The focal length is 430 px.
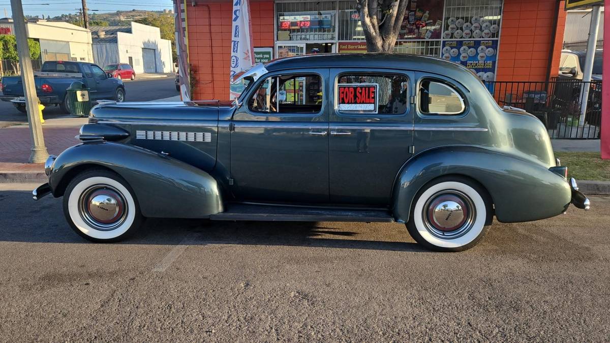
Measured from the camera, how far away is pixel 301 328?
3.02 metres

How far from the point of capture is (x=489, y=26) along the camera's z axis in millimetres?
11422

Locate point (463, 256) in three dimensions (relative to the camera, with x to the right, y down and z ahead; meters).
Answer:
(1.56, 0.84, 4.24)

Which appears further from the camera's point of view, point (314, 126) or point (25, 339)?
point (314, 126)

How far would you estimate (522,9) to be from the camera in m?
11.1

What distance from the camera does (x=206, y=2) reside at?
41.3ft

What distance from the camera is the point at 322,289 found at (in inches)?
140

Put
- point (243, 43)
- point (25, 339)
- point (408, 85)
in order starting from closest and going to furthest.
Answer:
point (25, 339), point (408, 85), point (243, 43)

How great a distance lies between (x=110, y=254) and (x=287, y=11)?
9.89m

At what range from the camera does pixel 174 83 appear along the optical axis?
3409 cm

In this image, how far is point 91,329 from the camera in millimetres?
2990

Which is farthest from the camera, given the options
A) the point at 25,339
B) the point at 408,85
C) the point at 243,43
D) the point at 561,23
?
the point at 561,23

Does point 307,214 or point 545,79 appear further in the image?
point 545,79

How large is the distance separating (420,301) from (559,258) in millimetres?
1777

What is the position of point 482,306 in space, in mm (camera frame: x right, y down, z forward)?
(1363, 1040, 3299)

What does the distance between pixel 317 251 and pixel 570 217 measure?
3.45 meters

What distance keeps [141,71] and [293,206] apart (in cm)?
5365

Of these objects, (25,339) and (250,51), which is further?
(250,51)

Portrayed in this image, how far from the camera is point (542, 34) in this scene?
36.9 feet

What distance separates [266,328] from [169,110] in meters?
2.77

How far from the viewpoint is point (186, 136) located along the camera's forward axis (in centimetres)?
468

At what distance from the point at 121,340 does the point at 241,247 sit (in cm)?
170

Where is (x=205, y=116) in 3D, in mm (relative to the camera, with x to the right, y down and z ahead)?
(-1073, -593, 4629)
